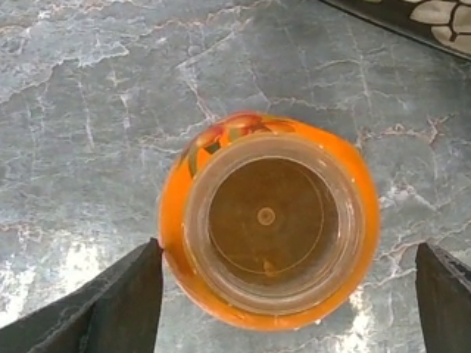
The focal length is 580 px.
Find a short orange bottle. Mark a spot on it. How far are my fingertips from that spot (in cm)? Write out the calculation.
Where the fingertips would meet: pixel (290, 259), depth ~ 14.9 cm
Short orange bottle: pixel (268, 203), depth ~ 14.9 cm
Ahead = object depth - fingertip depth = 14.9 - 14.9 = 0.0 cm
Right of the fingertips ~ -0.6 cm
Down from the fingertips ~ -1.4 cm
Straight-line distance = sqrt(ahead**2 + right**2 + down**2) = sqrt(0.0**2 + (-0.6)**2 + (-1.4)**2) = 1.5 cm
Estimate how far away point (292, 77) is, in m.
0.235
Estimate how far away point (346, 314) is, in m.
0.232
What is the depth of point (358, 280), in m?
0.150
